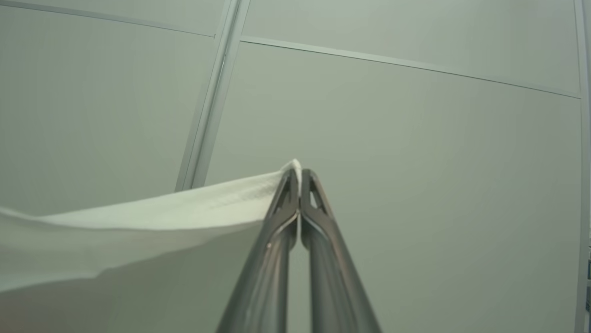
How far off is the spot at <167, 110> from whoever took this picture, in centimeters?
68.0
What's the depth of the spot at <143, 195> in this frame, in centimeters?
63.5
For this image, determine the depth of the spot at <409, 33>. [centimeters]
69.2
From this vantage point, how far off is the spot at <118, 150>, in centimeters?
65.8
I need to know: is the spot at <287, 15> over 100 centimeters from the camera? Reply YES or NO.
NO
